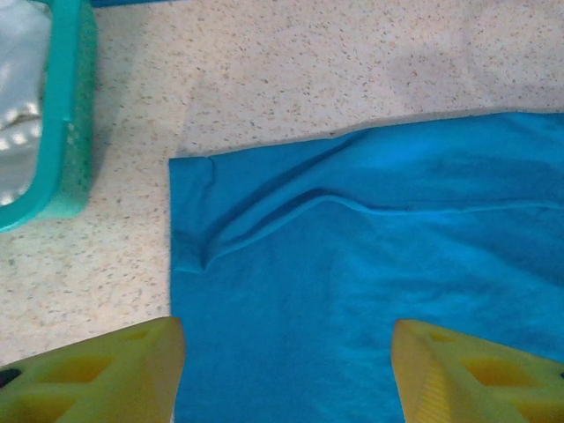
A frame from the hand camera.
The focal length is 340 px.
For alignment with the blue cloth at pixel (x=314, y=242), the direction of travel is right.
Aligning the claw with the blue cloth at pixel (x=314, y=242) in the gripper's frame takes 0.9 inches to the right and 3.0 inches down.
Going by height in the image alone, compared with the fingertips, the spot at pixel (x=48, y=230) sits higher.
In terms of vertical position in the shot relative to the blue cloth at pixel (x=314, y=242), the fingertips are further down.
